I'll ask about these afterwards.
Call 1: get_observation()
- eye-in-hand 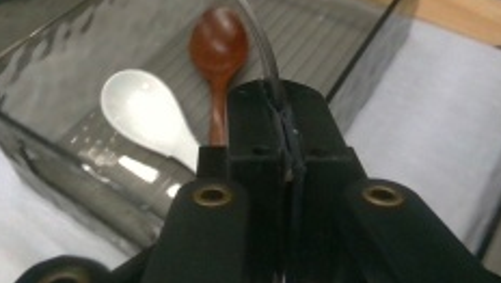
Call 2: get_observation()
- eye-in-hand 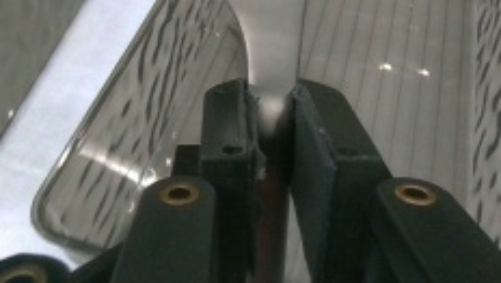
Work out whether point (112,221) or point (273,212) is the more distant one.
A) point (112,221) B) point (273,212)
A)
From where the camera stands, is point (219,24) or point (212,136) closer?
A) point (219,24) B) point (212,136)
B)
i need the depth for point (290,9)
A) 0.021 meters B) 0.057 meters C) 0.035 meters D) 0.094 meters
D)
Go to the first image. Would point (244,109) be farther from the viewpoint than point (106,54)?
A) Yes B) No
B)
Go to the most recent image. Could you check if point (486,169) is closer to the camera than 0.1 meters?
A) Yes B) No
B)
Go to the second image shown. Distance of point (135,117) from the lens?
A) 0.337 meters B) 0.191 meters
B)
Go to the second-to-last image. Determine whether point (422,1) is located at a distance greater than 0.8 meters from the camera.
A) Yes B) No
B)
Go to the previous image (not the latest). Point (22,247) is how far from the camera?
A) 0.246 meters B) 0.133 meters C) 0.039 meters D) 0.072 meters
A)
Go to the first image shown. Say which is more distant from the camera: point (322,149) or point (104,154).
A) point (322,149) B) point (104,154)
B)
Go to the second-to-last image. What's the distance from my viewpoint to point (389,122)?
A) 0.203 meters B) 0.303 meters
B)
